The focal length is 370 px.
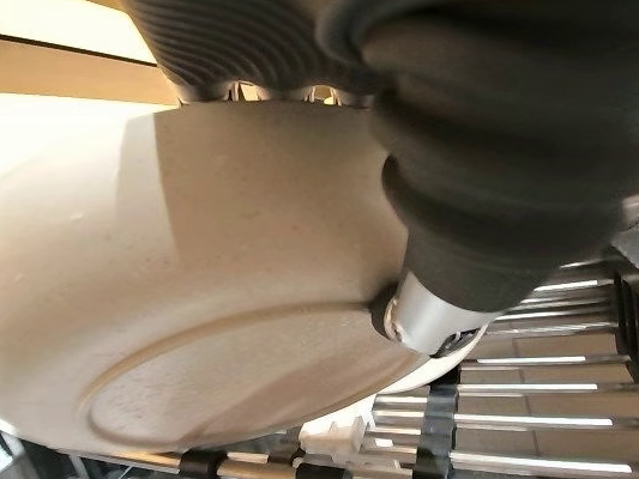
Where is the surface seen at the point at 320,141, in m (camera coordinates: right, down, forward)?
(0.000, -0.023, 0.092)

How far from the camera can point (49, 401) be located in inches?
4.47

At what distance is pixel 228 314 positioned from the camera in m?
0.097

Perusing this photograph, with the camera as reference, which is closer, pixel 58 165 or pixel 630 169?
pixel 630 169

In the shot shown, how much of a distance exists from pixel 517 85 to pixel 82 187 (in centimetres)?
8.7

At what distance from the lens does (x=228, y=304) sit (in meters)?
0.095

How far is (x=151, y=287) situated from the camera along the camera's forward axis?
0.294 ft

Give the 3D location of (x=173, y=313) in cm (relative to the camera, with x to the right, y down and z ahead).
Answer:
(-3.7, 1.9, 9.3)

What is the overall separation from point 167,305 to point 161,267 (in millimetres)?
10

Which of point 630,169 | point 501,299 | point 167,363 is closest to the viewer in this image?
point 630,169

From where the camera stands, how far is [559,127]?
0.052 m

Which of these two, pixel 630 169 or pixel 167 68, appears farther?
pixel 167 68

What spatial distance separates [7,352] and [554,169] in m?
0.131

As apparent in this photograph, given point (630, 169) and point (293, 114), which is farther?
point (293, 114)

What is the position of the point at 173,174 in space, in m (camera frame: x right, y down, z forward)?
(-0.034, -0.015, 0.087)

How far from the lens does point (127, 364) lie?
10.8 centimetres

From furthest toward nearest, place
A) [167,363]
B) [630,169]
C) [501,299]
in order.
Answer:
[167,363], [501,299], [630,169]

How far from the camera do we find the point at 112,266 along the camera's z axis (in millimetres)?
87

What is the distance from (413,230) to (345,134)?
0.102ft

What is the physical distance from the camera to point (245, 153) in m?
0.089

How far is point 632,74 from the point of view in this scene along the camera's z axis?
0.153 ft

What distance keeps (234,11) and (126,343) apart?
0.271ft
